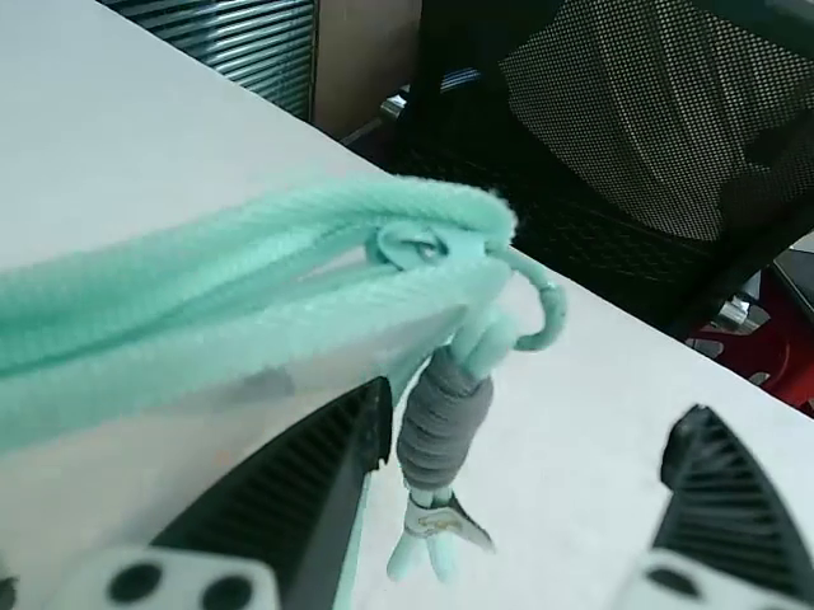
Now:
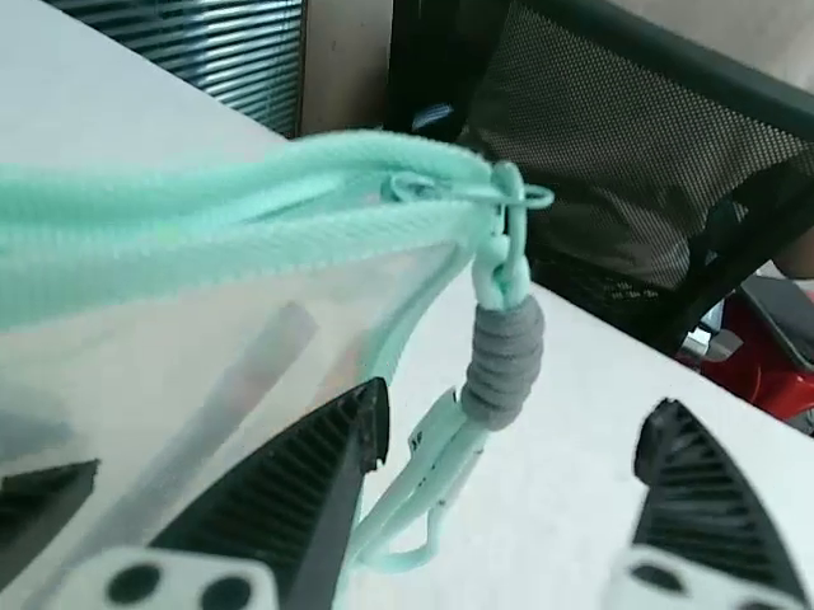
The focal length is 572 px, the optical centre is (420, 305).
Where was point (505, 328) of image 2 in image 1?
moved
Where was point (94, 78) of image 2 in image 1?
[93, 44]
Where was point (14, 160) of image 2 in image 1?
[6, 137]
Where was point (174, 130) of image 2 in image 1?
[176, 101]
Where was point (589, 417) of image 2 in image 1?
[610, 419]
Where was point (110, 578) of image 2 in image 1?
on the gripper
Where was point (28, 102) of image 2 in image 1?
[23, 72]
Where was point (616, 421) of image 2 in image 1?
[639, 423]
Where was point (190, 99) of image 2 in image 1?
[193, 66]
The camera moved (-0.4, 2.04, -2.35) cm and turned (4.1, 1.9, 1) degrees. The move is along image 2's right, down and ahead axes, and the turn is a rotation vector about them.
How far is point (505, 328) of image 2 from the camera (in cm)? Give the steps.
In image 1: it moved, so can't triangulate
Depth by eye ≈ 14.0 cm
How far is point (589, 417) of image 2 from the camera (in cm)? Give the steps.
In image 1: (610, 419)
Lens distortion: small
With the camera's turn undone = (610, 419) rotated by (-4.1, -1.9, -1) degrees = (594, 458)
Disparity in y = 458 - 417 = 41 px
Pixels from centre = 458 - 305 = 153 px
Depth = (focal length * move down - pixels from centre * move ahead) / disparity = (572 * 2.04 - 153 * (-2.35)) / 41 = (1166.88 - (-359.55)) / 41 = 1526.43 / 41 = 37.2 cm
